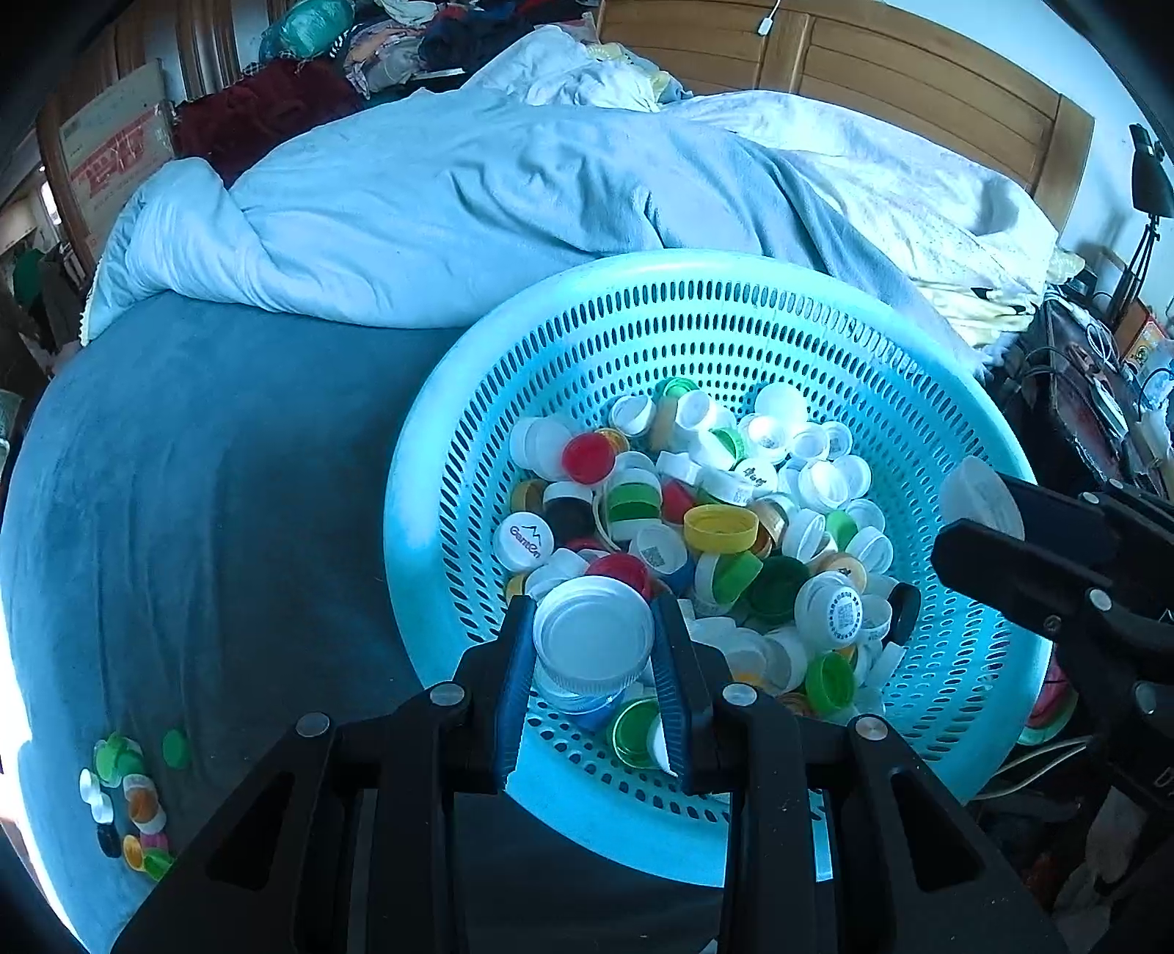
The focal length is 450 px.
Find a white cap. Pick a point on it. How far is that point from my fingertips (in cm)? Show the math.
Where the fingertips would meet: pixel (585, 612), depth ≈ 13.1 cm
White cap: pixel (523, 541), depth ≈ 23.3 cm
Forward = object depth - fingertip depth = 23.3 - 13.1 = 10.2 cm
Right of the fingertips ≈ -3.3 cm
Down from the fingertips ≈ -1.1 cm
Distance = √(forward² + right² + down²) = √(10.2² + (-3.3)² + (-1.1)²) = 10.8 cm
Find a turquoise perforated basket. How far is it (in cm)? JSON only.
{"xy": [596, 332], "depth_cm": 28.5}
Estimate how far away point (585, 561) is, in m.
0.219
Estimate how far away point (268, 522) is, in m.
0.284
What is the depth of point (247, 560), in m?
0.266
